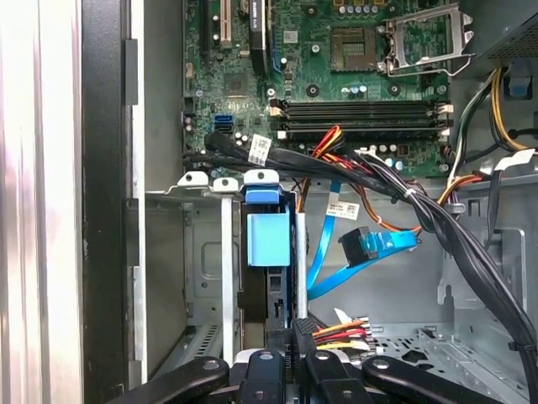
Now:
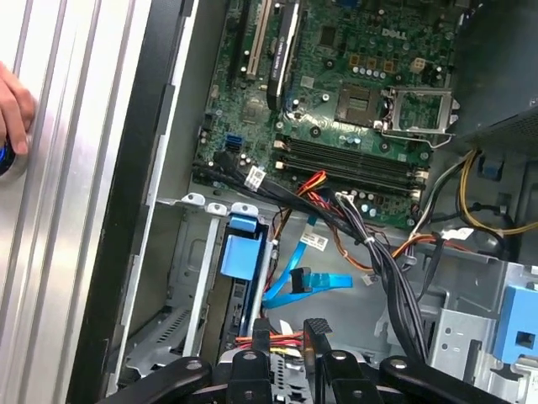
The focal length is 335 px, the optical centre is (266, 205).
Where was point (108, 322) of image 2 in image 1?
[119, 362]
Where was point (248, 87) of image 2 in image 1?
[225, 57]
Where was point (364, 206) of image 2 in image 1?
[388, 160]
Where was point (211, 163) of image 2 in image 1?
[203, 151]
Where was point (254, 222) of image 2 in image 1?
[276, 191]
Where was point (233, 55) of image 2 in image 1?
[201, 26]
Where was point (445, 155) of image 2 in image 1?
[464, 84]
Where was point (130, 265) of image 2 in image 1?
[131, 281]
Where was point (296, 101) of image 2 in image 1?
[283, 60]
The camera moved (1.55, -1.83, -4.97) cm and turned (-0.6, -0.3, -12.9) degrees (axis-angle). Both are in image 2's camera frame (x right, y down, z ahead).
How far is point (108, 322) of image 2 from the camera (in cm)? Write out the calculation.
Match in image 1: (119, 362)
Lens distortion: small
Corrected for the turn = (119, 362) rotated by (0.6, 0.3, 12.9) degrees = (91, 321)
Shift in x = 91 − 108 = -17 px
Pixels from centre = 91 − 266 = -175 px
Depth = (focal length × move right − pixels from centre × move ahead) / shift = (335 × 1.55 − (-175) × (-4.97)) / (-17) = (519.25 − 869.75) / (-17) = -350.5 / (-17) = 20.6 cm
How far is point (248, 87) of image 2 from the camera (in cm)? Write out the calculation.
Match in image 1: (225, 57)
Lens distortion: small
Corrected for the turn = (225, 57) rotated by (0.6, 0.3, 12.9) degrees = (261, 48)
Shift in y = 48 − 87 = -39 px
Pixels from centre = 48 − 205 = -157 px
Depth = (focal length × move down − pixels from centre × move ahead) / shift = (335 × (-1.83) − (-157) × (-4.97)) / (-39) = (-613.05 − 780.29) / (-39) = -1393.34 / (-39) = 35.7 cm
